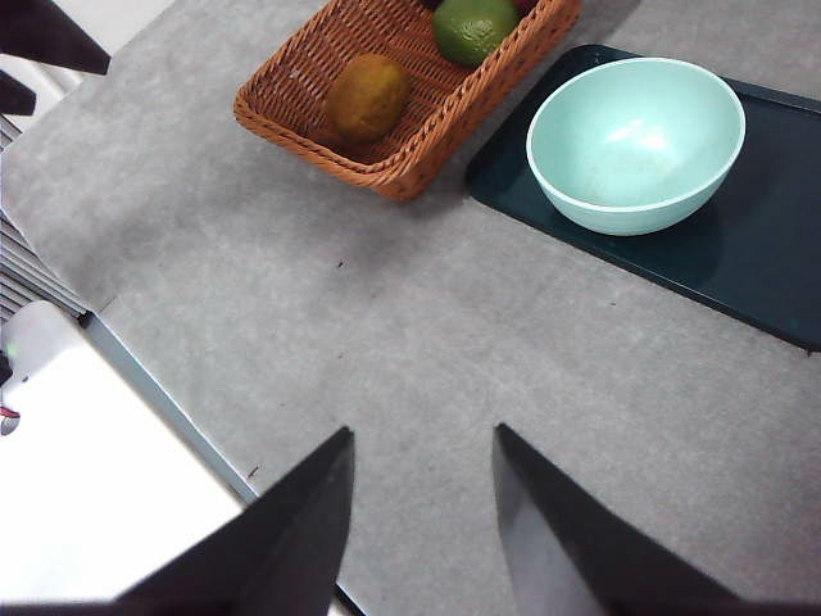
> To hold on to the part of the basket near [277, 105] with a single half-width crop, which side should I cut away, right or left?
right
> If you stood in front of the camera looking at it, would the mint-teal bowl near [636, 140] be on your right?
no
